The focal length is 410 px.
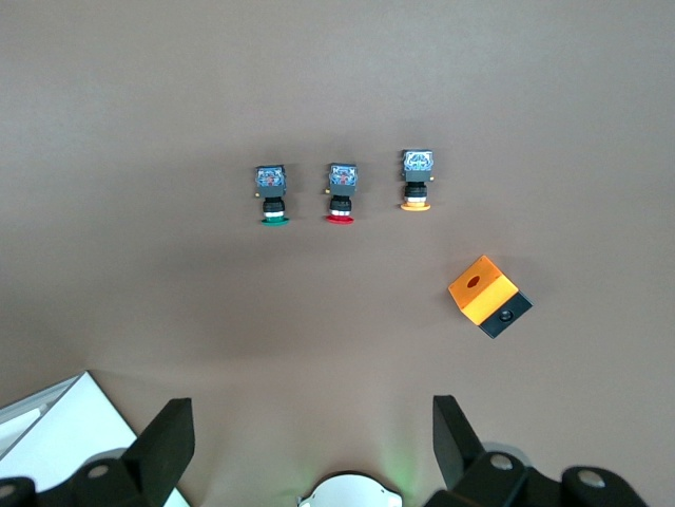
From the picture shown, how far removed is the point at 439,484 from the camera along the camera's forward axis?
0.74m

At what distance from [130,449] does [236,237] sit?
478 millimetres

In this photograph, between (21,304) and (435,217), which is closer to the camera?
(435,217)

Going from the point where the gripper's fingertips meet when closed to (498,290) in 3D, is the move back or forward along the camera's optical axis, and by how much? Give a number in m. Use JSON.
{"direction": "forward", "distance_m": 0.359}

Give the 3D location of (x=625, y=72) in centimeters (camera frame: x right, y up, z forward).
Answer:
(35.2, 22.5, 49.7)

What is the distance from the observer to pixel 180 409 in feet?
0.46

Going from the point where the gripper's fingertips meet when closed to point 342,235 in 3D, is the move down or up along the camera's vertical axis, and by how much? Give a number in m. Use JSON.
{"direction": "up", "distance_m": 0.088}

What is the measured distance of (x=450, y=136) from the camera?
526 mm

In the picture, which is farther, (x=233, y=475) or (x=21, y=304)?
(x=233, y=475)

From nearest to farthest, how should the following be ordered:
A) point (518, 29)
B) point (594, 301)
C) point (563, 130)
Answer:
point (518, 29), point (563, 130), point (594, 301)

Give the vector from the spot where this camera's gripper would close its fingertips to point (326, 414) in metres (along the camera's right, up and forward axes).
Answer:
(-0.012, -0.208, 0.521)

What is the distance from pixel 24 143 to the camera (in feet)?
1.75

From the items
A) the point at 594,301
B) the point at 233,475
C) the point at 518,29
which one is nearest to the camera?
the point at 518,29

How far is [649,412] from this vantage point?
2.218ft

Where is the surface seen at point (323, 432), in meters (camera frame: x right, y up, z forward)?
(-0.029, -0.304, 0.698)

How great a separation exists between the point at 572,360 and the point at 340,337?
37.1cm

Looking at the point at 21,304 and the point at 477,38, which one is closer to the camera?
the point at 477,38

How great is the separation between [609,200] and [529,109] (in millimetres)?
172

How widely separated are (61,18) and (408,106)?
0.43 meters

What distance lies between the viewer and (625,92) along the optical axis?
0.51 metres

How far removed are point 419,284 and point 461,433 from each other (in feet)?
1.59

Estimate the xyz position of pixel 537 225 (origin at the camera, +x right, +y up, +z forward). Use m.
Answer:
(0.275, 0.041, 0.566)

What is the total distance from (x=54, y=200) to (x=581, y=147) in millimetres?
716

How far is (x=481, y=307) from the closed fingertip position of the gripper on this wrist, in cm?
41.6

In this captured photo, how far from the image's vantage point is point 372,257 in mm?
585

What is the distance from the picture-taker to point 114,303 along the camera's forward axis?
61.4 centimetres

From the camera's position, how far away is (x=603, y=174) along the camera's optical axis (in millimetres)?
541
